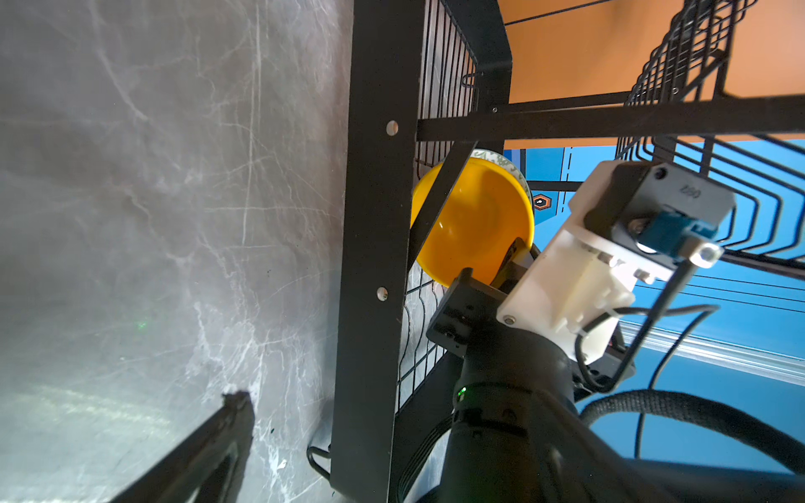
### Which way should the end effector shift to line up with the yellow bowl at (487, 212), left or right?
right

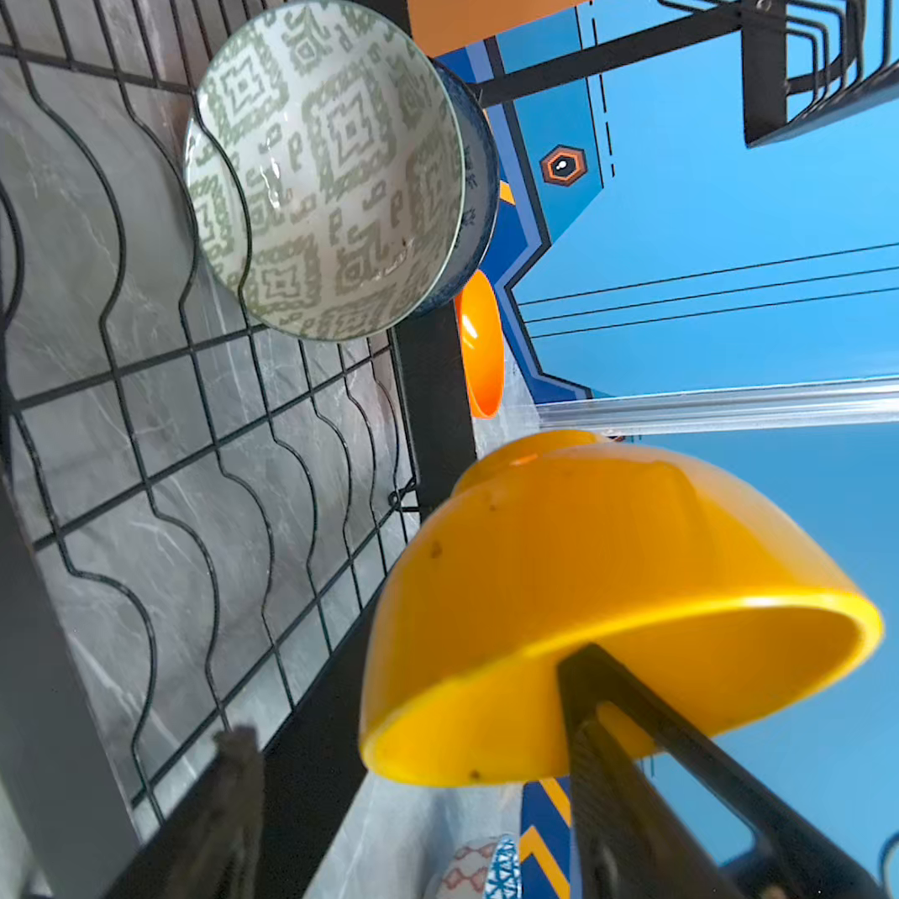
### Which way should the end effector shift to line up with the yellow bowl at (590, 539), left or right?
right

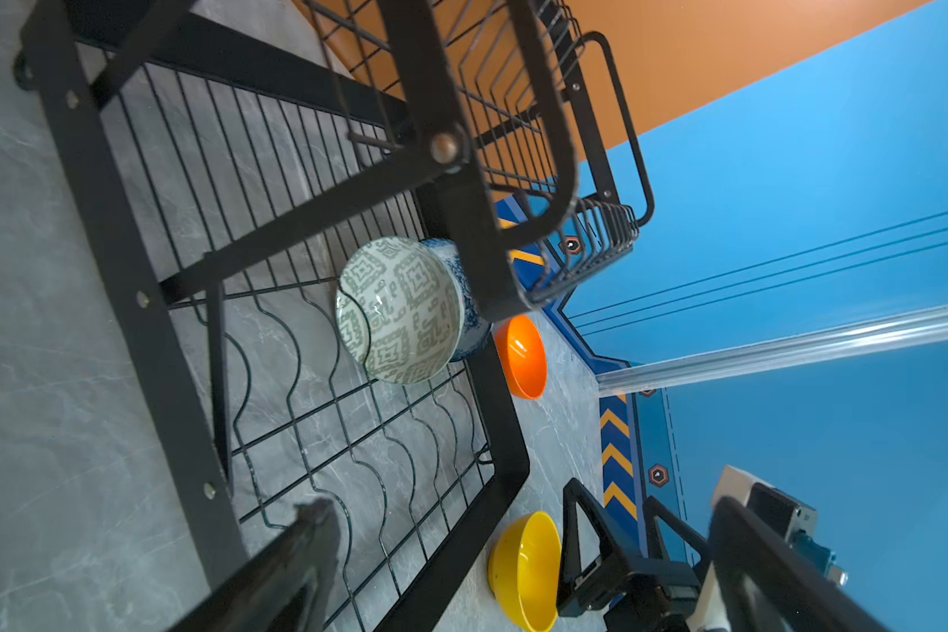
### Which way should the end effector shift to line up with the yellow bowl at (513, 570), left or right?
left

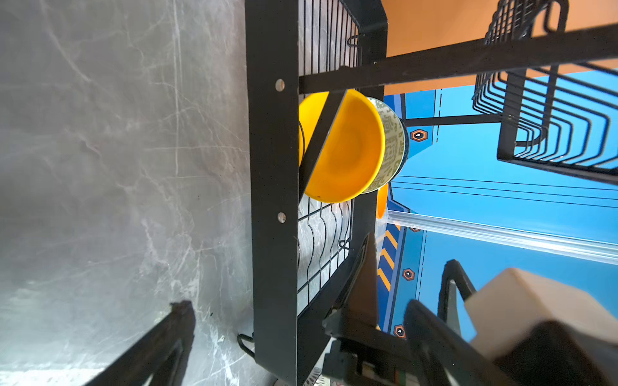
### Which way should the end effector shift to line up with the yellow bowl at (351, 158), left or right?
right

